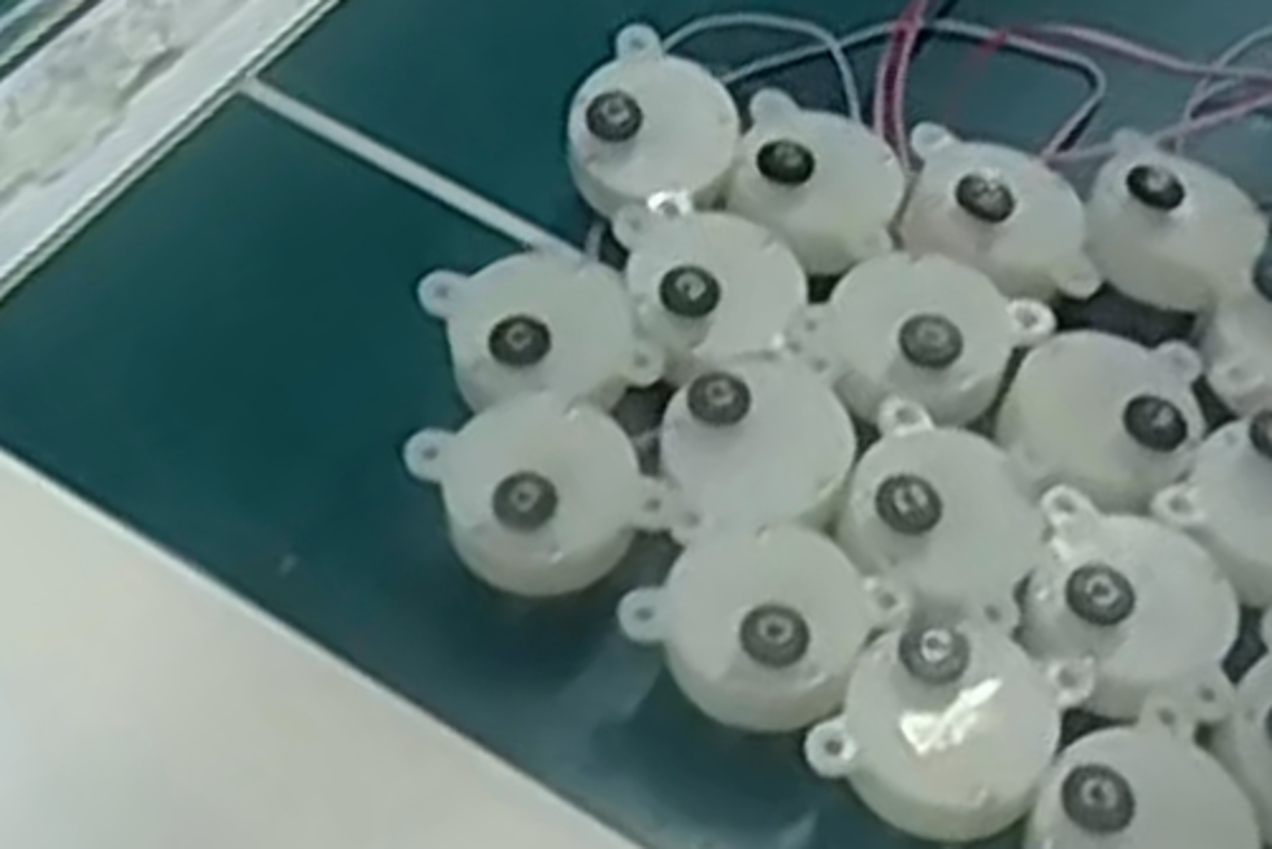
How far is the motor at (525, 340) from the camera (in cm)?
36.0
